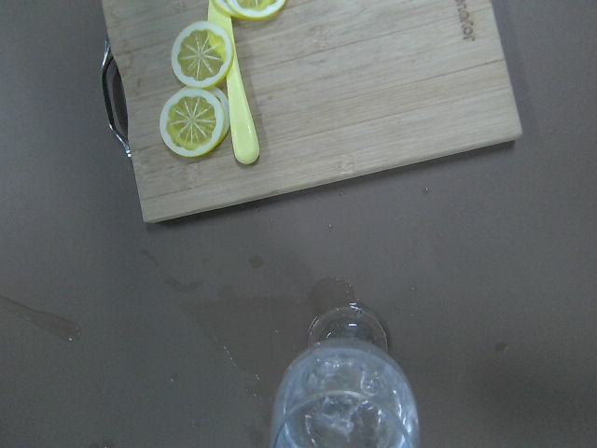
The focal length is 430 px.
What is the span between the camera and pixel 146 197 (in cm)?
38.5

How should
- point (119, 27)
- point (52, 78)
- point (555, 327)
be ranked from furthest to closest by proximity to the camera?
point (52, 78)
point (119, 27)
point (555, 327)

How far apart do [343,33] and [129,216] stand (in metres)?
0.254

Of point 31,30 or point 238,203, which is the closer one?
point 238,203

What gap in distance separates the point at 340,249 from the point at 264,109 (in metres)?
0.139

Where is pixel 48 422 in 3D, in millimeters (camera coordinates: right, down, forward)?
(-239, 190, 409)

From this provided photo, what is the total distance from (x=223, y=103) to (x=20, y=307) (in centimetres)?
27.9

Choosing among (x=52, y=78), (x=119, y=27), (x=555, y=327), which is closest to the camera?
(x=555, y=327)

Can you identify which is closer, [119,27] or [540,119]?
[540,119]

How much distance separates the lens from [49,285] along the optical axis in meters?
0.413

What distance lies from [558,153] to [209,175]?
0.970ft

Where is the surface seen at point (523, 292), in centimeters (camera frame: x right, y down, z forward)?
(18.7, 5.8, 35.9)

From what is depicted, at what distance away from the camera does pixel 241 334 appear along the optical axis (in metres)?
0.388

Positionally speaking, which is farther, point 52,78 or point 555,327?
point 52,78

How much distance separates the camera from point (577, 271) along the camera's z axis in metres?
0.354

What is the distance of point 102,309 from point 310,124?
25.8 cm

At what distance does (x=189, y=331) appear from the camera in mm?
395

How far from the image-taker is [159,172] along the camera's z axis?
385 mm

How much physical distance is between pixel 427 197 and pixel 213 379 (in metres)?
0.250

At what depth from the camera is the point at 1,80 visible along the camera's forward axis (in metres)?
0.425

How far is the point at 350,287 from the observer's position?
0.377 meters

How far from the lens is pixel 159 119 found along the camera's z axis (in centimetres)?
38.5

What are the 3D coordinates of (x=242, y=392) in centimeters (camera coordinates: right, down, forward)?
(-5.2, 15.2, 38.6)
